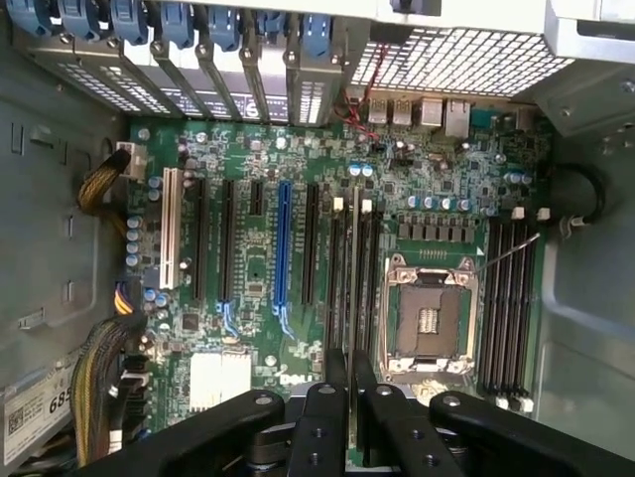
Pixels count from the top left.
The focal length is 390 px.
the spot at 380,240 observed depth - 0.30 meters
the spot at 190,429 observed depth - 0.09 meters
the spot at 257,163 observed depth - 0.29 meters
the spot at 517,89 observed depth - 0.25 meters
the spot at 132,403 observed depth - 0.28 meters
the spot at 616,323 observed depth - 0.24 meters
